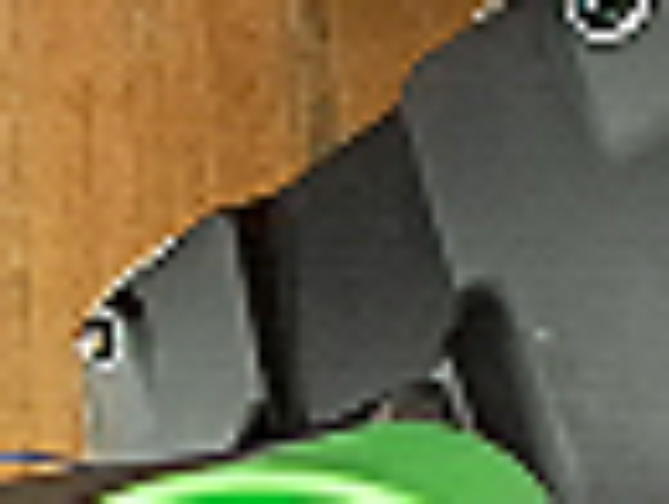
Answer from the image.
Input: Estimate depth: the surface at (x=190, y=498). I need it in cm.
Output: 14.9
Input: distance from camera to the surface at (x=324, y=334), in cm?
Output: 71.9
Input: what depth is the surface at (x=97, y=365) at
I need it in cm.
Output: 86.6
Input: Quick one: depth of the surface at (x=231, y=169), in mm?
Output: 1180
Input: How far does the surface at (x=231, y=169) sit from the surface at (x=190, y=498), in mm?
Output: 1045
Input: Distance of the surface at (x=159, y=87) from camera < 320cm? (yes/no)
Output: yes
